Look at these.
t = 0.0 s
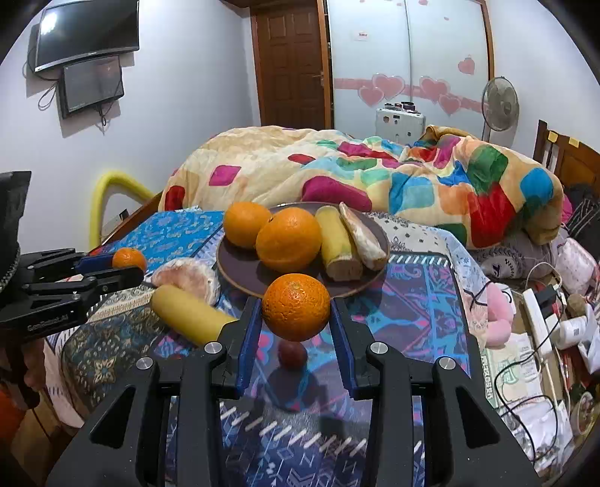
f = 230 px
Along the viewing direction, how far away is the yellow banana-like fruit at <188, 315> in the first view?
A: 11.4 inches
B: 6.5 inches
B
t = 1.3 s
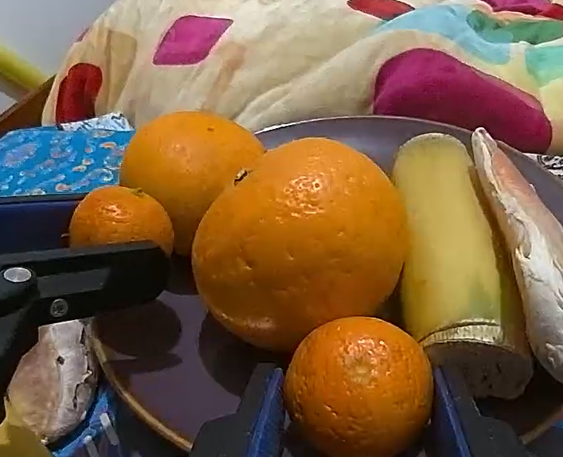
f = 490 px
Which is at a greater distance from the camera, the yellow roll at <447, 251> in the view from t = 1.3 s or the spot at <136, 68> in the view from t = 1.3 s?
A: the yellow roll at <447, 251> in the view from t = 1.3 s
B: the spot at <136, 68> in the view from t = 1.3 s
B
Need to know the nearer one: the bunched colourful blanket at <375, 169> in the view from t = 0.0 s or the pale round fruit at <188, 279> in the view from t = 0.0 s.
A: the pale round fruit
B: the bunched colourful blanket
A
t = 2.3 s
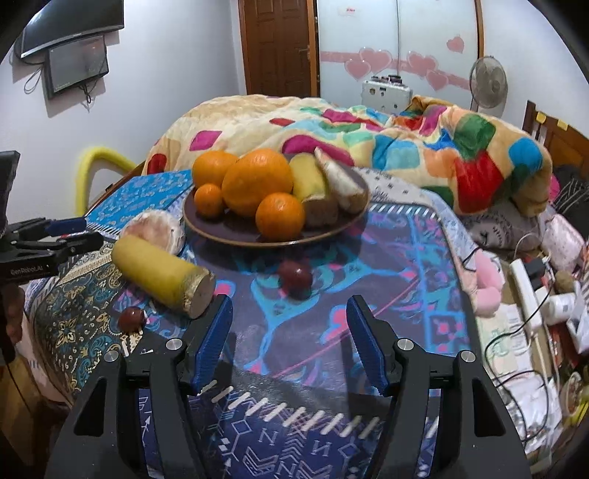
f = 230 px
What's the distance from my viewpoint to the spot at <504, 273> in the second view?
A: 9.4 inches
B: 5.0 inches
B
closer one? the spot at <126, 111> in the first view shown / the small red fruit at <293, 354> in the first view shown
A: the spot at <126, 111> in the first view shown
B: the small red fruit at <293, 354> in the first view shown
B
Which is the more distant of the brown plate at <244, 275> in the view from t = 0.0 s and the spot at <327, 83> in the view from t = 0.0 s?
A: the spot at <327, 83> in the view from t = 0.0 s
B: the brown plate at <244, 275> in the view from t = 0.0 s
A
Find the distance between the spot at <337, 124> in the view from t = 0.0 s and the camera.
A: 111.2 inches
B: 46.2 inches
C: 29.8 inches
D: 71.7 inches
D
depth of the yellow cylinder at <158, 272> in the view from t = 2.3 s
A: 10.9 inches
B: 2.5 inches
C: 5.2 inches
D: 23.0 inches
C
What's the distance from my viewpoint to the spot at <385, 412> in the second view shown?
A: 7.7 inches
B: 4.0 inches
B
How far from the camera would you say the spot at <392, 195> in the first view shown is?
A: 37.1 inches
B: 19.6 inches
B
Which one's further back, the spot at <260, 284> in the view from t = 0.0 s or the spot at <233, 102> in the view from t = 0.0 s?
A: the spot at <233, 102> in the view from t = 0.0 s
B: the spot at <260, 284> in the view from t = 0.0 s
A
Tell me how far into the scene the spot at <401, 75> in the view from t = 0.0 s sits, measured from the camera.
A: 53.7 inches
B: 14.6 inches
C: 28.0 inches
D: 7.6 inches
A
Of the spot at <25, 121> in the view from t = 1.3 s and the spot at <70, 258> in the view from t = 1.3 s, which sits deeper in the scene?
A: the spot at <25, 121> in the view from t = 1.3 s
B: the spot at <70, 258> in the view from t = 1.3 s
A
